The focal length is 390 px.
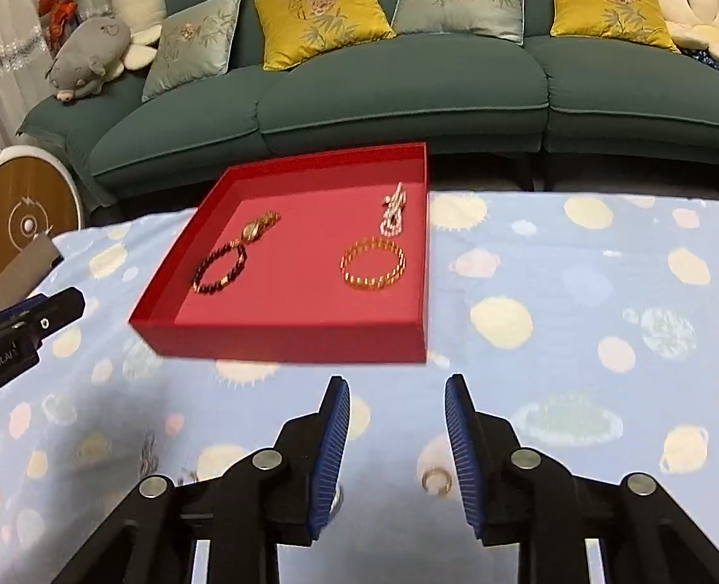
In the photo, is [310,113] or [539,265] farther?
[310,113]

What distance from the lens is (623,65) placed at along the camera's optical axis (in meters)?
0.671

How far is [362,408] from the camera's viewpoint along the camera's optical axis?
0.250 meters

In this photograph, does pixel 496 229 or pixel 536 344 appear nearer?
pixel 536 344

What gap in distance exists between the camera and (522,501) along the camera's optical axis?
0.065 m

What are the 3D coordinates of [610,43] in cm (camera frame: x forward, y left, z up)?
(75.4, -68.5, 70.0)

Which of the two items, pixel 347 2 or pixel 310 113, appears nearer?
pixel 310 113

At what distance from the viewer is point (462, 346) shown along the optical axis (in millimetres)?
267

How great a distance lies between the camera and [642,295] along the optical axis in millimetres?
256

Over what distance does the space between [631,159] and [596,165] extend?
0.520ft

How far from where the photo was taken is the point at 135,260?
0.439 meters

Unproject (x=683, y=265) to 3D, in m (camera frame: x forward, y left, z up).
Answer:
(0.264, -0.293, 0.023)

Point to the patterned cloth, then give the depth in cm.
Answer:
[617, 329], 24.3 cm

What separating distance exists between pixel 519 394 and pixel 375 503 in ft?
0.373

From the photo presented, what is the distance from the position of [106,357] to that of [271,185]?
27.2 cm

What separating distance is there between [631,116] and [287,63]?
3.204 feet

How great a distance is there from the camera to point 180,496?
0.233ft

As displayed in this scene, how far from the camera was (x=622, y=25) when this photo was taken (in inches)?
29.45
